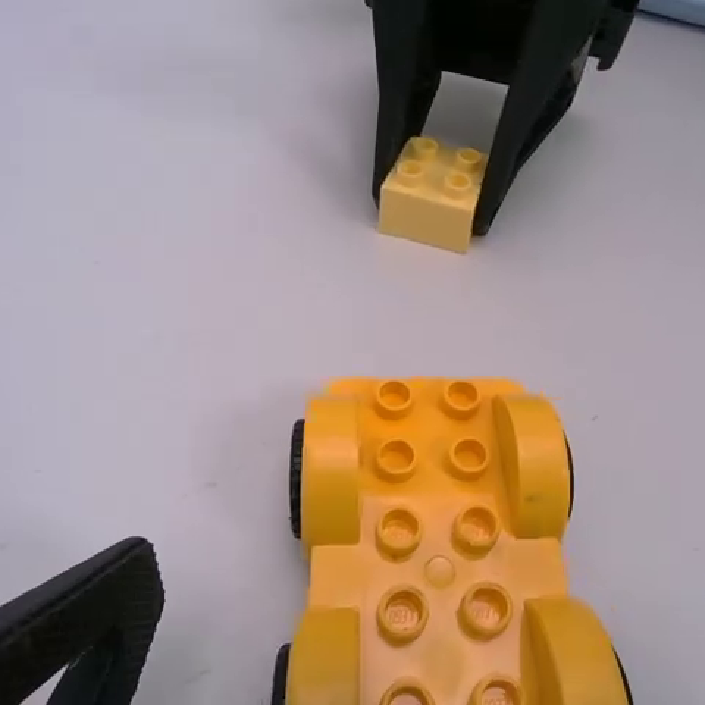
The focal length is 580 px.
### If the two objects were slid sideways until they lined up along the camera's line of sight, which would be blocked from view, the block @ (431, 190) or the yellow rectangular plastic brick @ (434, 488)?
the block

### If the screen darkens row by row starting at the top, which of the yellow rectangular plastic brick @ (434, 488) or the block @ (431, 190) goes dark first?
the block

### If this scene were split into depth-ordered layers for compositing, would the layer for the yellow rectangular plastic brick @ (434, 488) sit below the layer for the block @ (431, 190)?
no

